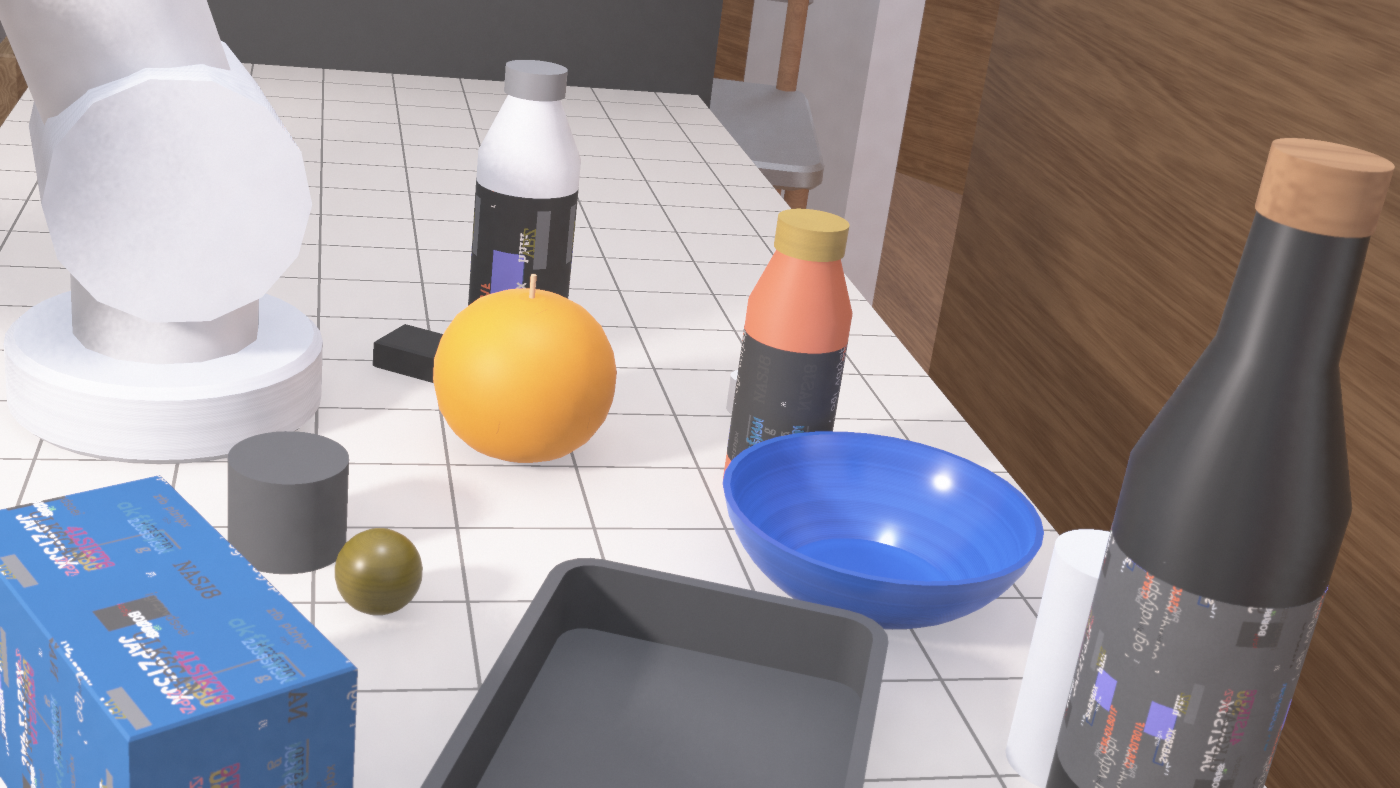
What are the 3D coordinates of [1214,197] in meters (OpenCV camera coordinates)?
(0.351, -0.134, 1.085)

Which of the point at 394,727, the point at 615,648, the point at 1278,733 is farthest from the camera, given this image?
the point at 615,648

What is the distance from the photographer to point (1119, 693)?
447 mm

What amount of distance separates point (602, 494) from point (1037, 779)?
23.5 centimetres

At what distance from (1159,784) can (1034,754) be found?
0.275 feet

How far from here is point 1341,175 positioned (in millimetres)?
390

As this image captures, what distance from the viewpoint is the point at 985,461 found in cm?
76.3

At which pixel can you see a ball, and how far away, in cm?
[378,571], 56.0 cm

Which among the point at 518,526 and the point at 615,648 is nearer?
the point at 615,648

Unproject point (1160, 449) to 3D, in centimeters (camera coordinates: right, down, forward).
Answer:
(12.5, 1.5, 43.0)

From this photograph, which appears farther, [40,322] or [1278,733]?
[40,322]

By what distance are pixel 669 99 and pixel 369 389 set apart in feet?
2.21

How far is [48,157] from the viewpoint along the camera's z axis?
611mm

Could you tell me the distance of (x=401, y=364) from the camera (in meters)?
0.77

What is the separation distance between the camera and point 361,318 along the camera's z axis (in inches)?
32.80

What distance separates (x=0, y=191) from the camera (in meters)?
0.95

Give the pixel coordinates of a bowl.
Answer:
[880, 525]

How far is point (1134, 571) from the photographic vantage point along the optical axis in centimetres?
43.7

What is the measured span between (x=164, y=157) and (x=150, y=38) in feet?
0.15
